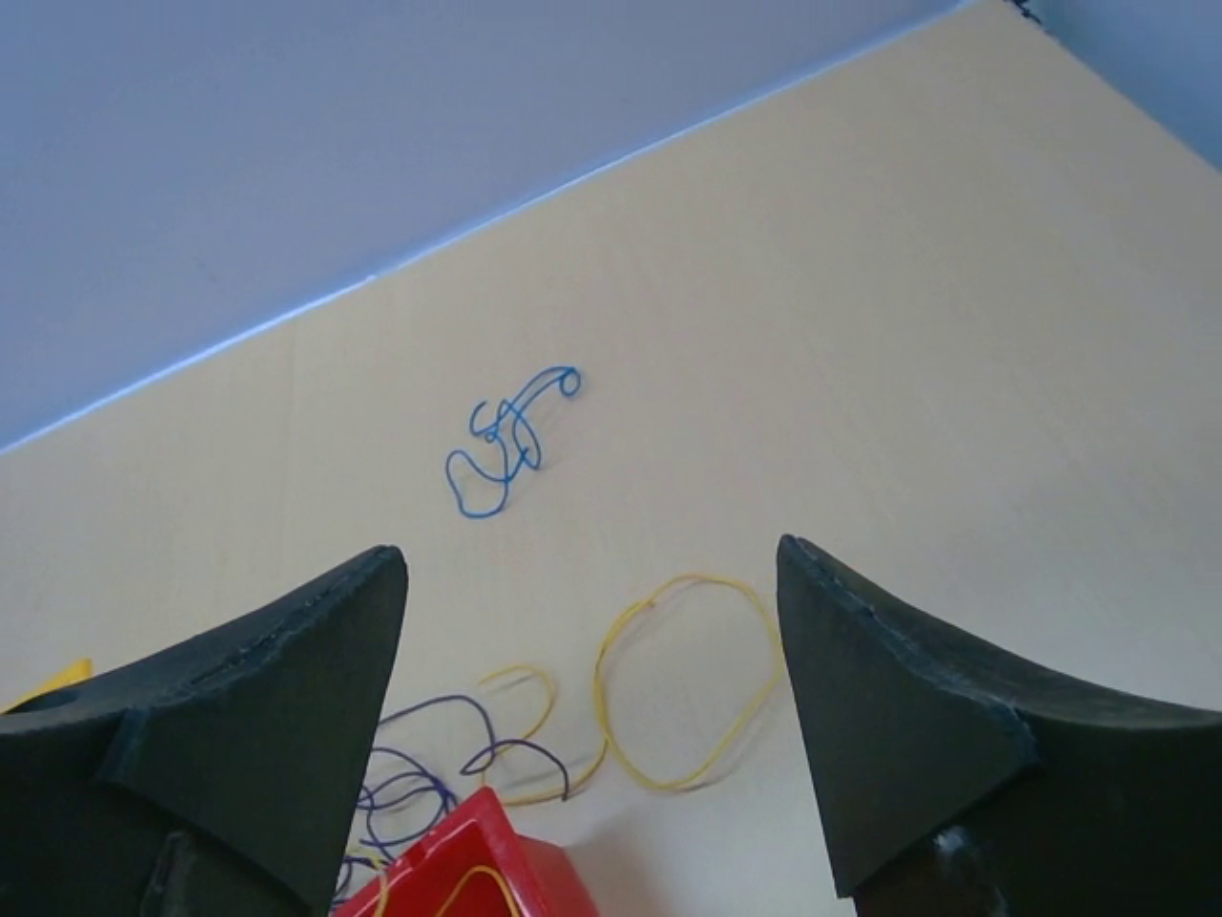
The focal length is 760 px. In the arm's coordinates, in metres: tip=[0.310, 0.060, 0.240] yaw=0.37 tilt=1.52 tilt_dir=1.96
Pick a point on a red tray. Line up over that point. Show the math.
Red tray: at (478, 835)
Spot straight below the gripper: (799, 802)
Offset right in the picture ≈ -0.108 m
Offset up in the picture ≈ -0.017 m
Picture right, in the arm's axes = (cos(yaw), sin(yaw)) = (cos(0.37), sin(0.37)) = (0.932, 0.362)
Picture up, in the arm's axes = (-sin(yaw), cos(yaw)) = (-0.362, 0.932)
Move = offset right × picture right + offset up × picture up = -0.108 × (0.932, 0.362) + (-0.017) × (-0.362, 0.932) = (-0.095, -0.055) m
Goal = tip + move = (0.310, 0.060) + (-0.095, -0.055) = (0.215, 0.005) m
Distance to move = √((-0.095)² + (-0.055)²) = 0.110 m
Lined up before moving (within 0.02 m)? 0.110 ≥ 0.02, so no
